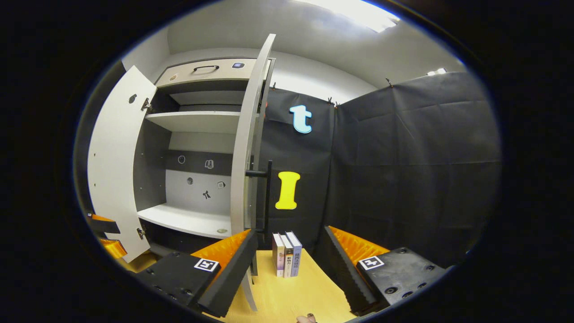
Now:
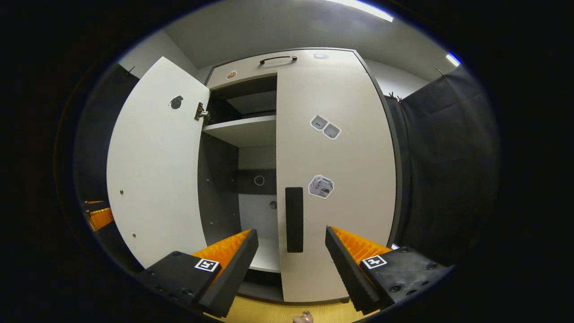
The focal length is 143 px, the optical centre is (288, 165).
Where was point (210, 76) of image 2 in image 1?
[162, 75]
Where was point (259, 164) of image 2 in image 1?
[183, 146]
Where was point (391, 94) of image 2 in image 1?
[329, 99]
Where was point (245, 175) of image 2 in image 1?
[171, 154]
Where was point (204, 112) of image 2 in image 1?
[148, 105]
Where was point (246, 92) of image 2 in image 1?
[181, 90]
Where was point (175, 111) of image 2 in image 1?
[129, 105]
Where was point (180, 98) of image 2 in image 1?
[135, 95]
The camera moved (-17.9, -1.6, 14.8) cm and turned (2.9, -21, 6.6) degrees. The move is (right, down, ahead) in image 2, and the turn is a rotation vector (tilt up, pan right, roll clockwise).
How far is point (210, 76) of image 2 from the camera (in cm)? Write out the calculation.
In image 1: (162, 75)
Lens distortion: too large to triangulate
Depth by eye ≈ 34.8 cm
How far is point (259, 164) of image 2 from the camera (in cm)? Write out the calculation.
In image 1: (183, 146)
Lens distortion: too large to triangulate
Depth by eye ≈ 56.2 cm
